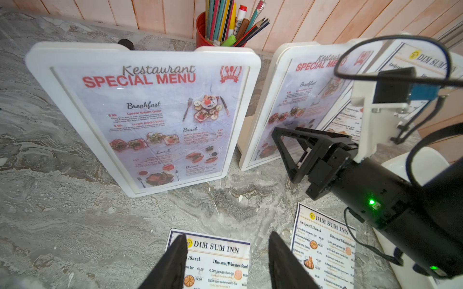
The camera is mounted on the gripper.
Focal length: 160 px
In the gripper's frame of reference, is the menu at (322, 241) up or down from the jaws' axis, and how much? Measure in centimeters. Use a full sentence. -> The up/down move of the end effector in its own frame that lines it up with the menu at (322, 241) is 21 centimeters down.
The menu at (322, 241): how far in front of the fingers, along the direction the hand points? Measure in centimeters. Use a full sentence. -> The approach-axis offset between the TCP and the menu at (322, 241) is 14 centimeters.
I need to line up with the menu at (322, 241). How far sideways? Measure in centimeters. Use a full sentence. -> The left/right displacement of the menu at (322, 241) relative to the tool tip is 19 centimeters to the right.
